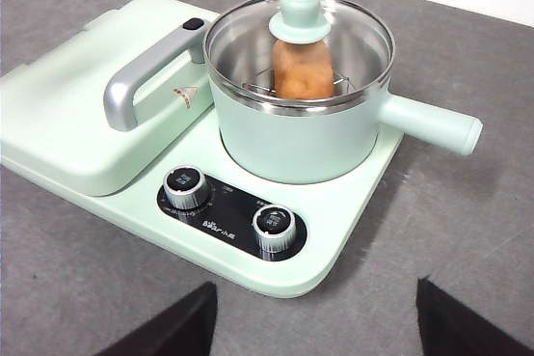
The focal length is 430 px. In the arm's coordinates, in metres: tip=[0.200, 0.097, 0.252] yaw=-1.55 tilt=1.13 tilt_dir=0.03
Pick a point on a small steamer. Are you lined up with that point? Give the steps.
Small steamer: at (294, 134)
Spot straight below the gripper: below the picture
Gap right in the picture ≈ -0.020 m
Gap up in the picture ≈ 0.201 m
Picture right, in the arm's axes = (cos(yaw), sin(yaw)) = (cos(-1.55), sin(-1.55)) = (0.021, -1.000)
Picture up, in the arm's axes = (-sin(yaw), cos(yaw)) = (1.000, 0.021)
Move = gap right × picture right + gap up × picture up = -0.020 × (0.021, -1.000) + 0.201 × (1.000, 0.021) = (0.201, 0.024) m
Target = tip + move = (0.200, 0.097) + (0.201, 0.024) = (0.401, 0.121) m
Distance to move = √(0.201² + 0.024²) = 0.202 m
Lined up (within 0.02 m)? 0.202 ≥ 0.02, so no
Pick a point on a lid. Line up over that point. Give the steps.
Lid: at (300, 20)
Spot straight below the gripper: below the picture
Gap right in the picture ≈ -0.014 m
Gap up in the picture ≈ 0.258 m
Picture right, in the arm's axes = (cos(yaw), sin(yaw)) = (cos(-1.55), sin(-1.55)) = (0.021, -1.000)
Picture up, in the arm's axes = (-sin(yaw), cos(yaw)) = (1.000, 0.021)
Move = gap right × picture right + gap up × picture up = -0.014 × (0.021, -1.000) + 0.258 × (1.000, 0.021) = (0.258, 0.019) m
Target = tip + move = (0.200, 0.097) + (0.258, 0.019) = (0.458, 0.116) m
Distance to move = √(0.258² + 0.019²) = 0.259 m
Lined up before moving (within 0.02 m)? 0.259 ≥ 0.02, so no
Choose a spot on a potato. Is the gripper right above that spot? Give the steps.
Potato: at (304, 70)
Spot straight below the gripper: below the picture
Gap right in the picture ≈ -0.012 m
Gap up in the picture ≈ 0.250 m
Picture right, in the arm's axes = (cos(yaw), sin(yaw)) = (cos(-1.55), sin(-1.55)) = (0.021, -1.000)
Picture up, in the arm's axes = (-sin(yaw), cos(yaw)) = (1.000, 0.021)
Move = gap right × picture right + gap up × picture up = -0.012 × (0.021, -1.000) + 0.250 × (1.000, 0.021) = (0.250, 0.017) m
Target = tip + move = (0.200, 0.097) + (0.250, 0.017) = (0.450, 0.114) m
Distance to move = √(0.250² + 0.017²) = 0.251 m
Lined up (within 0.02 m)? 0.251 ≥ 0.02, so no
